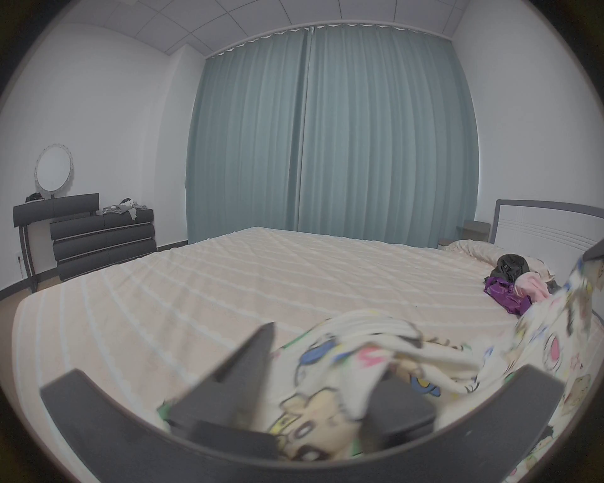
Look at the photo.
> Depth to the point at [429, 167], please. Report lengths in inches.
Looks like 43.6 in.
> Which sits in front relative to the camera, the point at [230, 317] or the point at [377, 115]?
That would be the point at [230, 317].
> Who's farther from the camera here, the point at [212, 108] or the point at [198, 338]?
The more distant is the point at [212, 108].
> distance from camera to the point at [173, 130] in inches?
Looks like 56.5 in.
> Checking: how far is the point at [319, 291] from my camera right now in inches?
Maybe 15.3 in.
